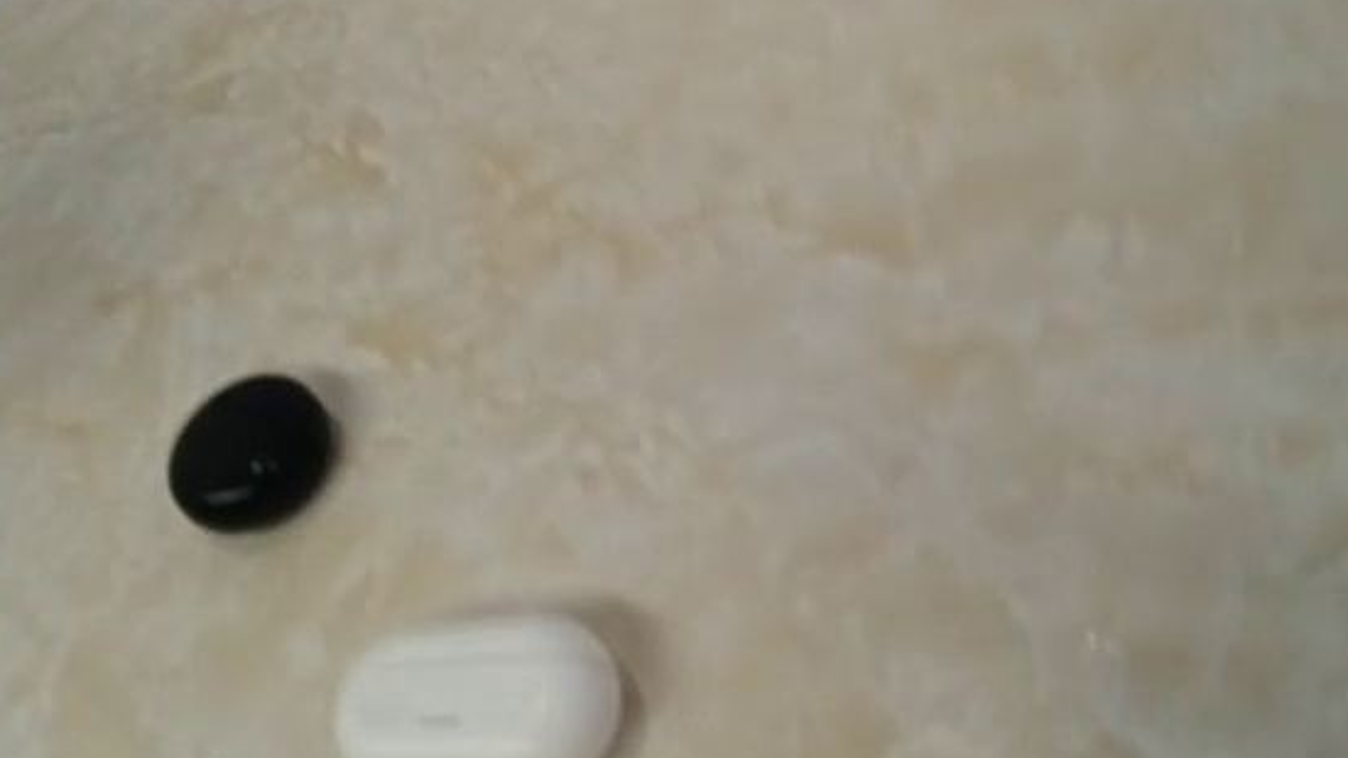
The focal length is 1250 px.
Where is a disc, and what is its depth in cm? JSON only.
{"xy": [248, 452], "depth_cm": 32.8}
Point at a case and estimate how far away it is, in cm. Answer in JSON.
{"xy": [479, 707], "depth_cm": 25.0}
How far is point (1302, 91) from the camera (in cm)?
29.4
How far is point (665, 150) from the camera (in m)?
0.369
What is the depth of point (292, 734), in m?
0.292
